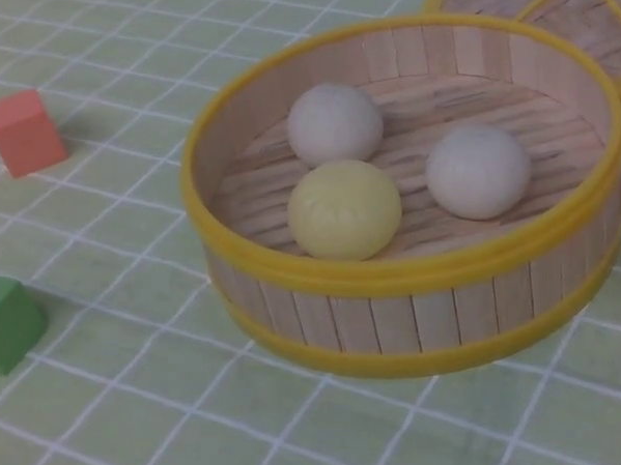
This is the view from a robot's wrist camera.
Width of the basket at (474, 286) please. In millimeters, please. 198
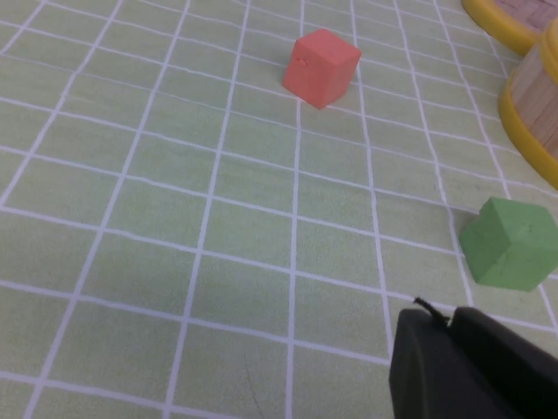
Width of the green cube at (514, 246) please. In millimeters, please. 57
